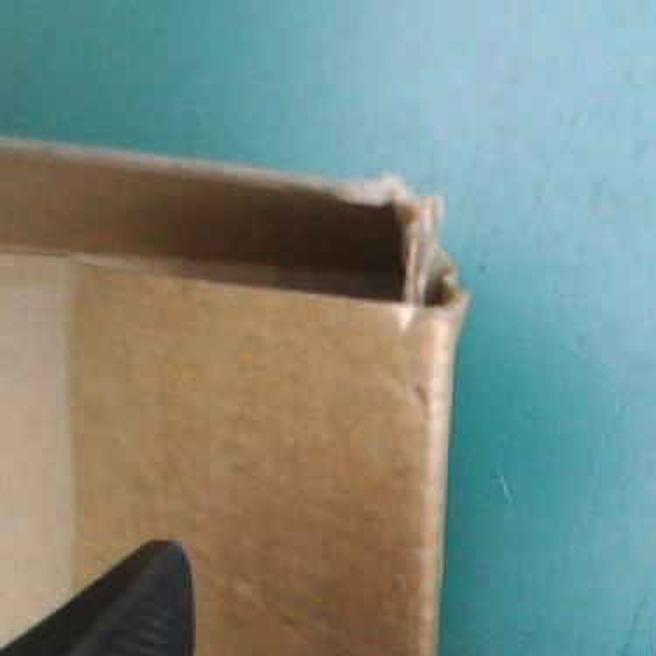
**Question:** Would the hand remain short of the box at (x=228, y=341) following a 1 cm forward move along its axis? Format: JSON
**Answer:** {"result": true}

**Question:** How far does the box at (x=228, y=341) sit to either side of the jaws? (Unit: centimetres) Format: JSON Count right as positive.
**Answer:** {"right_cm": -3.2}

